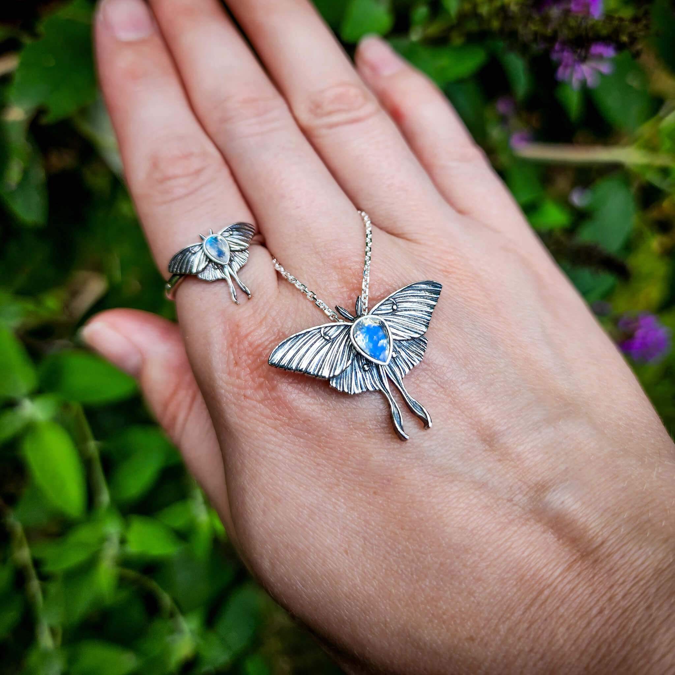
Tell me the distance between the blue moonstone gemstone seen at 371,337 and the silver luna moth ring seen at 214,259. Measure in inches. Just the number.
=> 1.5
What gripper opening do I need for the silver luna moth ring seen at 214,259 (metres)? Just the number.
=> 0.022
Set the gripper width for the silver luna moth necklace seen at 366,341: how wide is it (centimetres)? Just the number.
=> 4.4
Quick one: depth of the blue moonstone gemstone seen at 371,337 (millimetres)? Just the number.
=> 128
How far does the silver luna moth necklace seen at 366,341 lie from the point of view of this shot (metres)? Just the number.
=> 0.128
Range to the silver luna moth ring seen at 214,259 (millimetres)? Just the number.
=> 141
